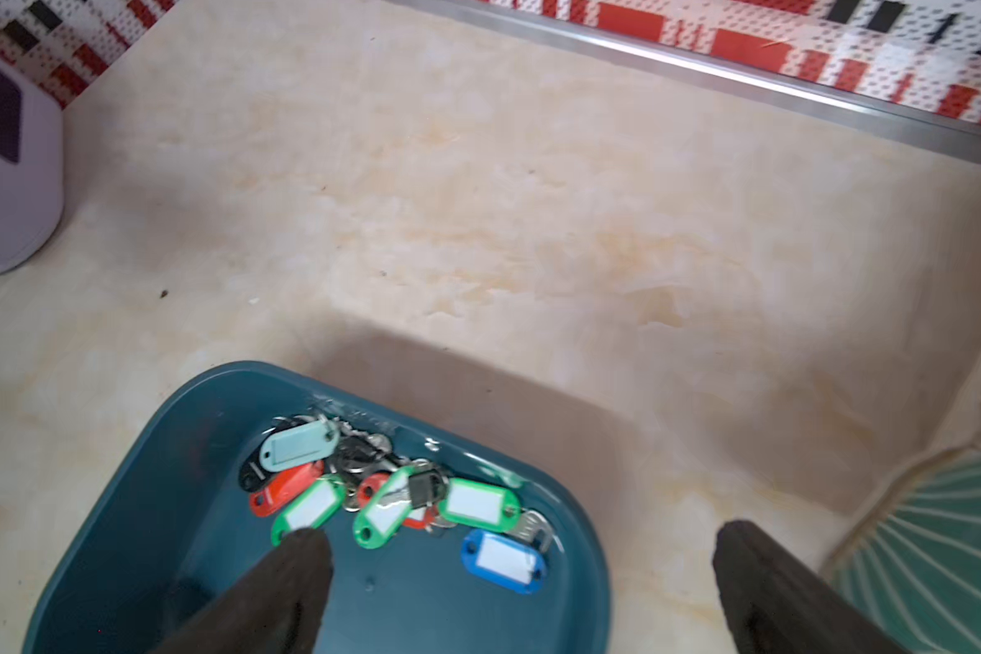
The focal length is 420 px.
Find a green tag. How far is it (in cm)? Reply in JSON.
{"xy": [483, 506], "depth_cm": 24.2}
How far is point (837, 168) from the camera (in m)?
0.318
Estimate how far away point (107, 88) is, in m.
0.427
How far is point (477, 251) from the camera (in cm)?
31.6
